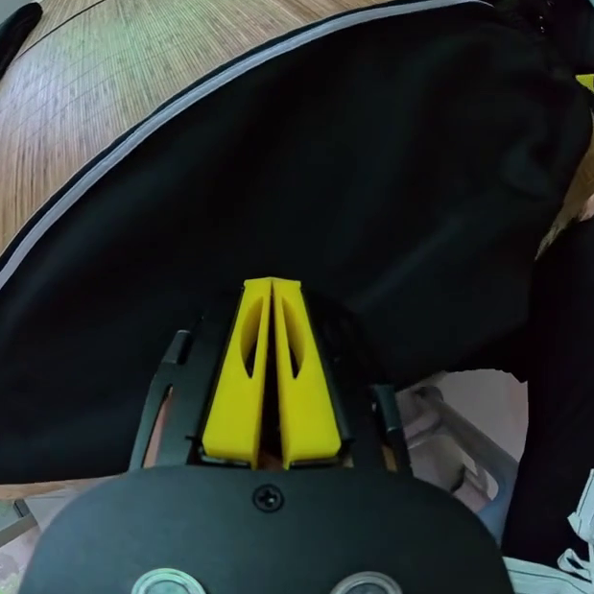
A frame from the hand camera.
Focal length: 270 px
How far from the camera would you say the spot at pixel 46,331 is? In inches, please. Approximately 8.5 inches.
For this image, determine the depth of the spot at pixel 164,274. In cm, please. 23.1 centimeters.
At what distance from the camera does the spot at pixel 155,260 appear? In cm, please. 22.9 centimeters, roughly.
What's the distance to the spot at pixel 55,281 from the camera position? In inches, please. The spot at pixel 55,281 sits about 8.5 inches away.
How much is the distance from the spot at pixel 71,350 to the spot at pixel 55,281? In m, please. Best guess: 0.077 meters.
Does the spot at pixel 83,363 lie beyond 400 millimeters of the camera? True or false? false
